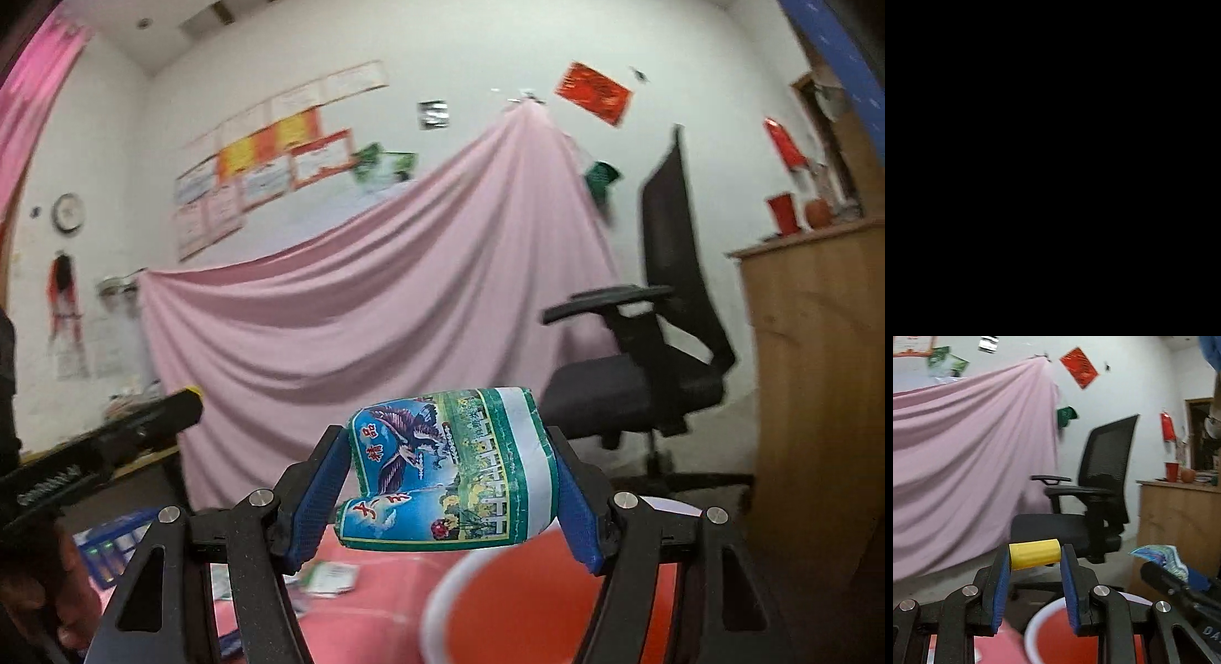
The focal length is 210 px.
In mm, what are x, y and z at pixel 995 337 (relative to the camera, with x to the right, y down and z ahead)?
(-365, -1048, 1006)

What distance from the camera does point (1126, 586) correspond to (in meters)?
1.23

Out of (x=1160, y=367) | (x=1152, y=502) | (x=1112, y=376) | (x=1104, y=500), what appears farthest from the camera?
(x=1160, y=367)

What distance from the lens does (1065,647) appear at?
1.057 ft

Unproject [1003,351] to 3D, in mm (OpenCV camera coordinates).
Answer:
(-313, -950, 1059)

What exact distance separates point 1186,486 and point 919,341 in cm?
148.6

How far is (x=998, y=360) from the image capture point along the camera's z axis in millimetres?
1050

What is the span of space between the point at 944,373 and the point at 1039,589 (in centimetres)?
130.9

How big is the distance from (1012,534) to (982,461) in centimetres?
44.8

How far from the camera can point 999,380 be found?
41.26 inches

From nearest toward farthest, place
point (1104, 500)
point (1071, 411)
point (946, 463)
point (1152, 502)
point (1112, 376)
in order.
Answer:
point (1104, 500)
point (1152, 502)
point (946, 463)
point (1071, 411)
point (1112, 376)

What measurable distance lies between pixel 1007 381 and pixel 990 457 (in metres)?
0.48

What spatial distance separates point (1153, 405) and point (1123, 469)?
2.14 m

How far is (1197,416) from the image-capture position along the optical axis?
3.05 metres

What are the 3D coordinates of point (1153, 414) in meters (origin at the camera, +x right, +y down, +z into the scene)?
(1.239, -1.047, 2.281)

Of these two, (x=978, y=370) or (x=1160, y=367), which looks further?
(x=1160, y=367)

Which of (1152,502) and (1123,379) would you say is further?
(1123,379)

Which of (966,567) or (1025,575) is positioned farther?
(1025,575)

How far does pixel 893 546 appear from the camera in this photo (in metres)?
0.76

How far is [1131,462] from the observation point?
198.5 centimetres

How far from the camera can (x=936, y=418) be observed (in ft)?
2.81

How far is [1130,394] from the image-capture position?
6.310ft

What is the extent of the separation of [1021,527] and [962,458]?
473mm
